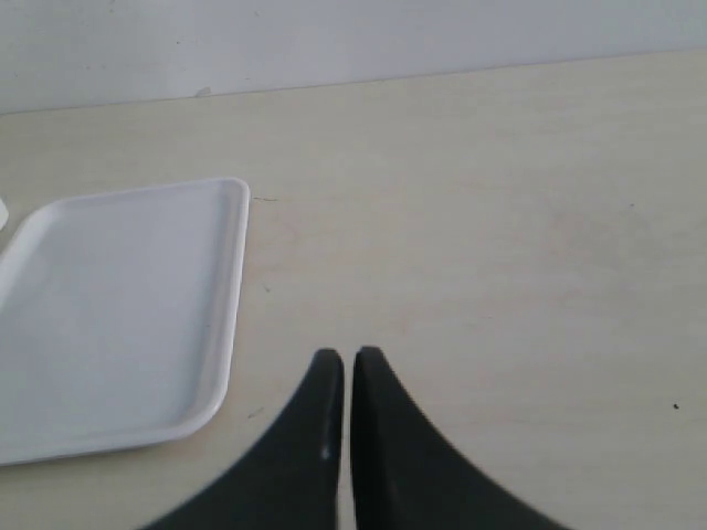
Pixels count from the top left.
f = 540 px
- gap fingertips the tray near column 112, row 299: 32.4 cm
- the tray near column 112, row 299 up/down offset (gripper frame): down: 10.5 cm
